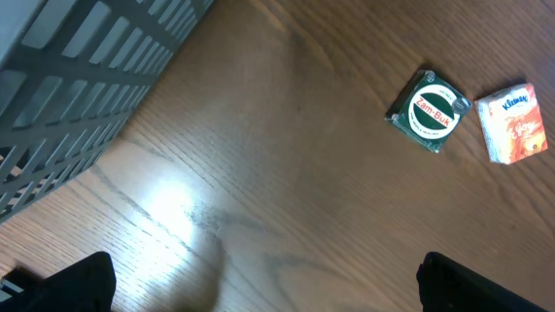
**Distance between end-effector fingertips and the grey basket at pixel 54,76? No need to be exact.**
About 0.12m

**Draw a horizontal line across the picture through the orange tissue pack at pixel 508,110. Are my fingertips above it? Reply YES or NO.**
NO

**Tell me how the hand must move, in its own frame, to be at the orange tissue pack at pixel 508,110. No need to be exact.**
Right 0.25m, down 0.02m, forward 0.24m

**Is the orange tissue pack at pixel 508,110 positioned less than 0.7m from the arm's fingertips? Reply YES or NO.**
YES

